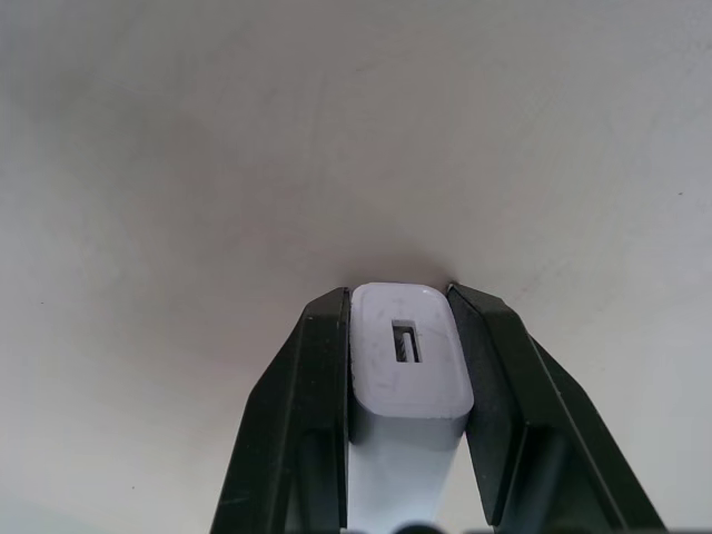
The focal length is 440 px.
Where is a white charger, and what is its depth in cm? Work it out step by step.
Position in the image: (408, 369)
Edges: (354, 408), (471, 409)
Size in the image = √((471 − 354)² + (409 − 408)²) = 117 px
Real size ≈ 2.0 cm
Distance from the camera = focal length × real size ÷ size in the image = 440 × 2.0 ÷ 117 = 7.5 cm
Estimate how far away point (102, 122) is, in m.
0.081
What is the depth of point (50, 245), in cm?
9.5
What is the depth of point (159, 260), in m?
0.096
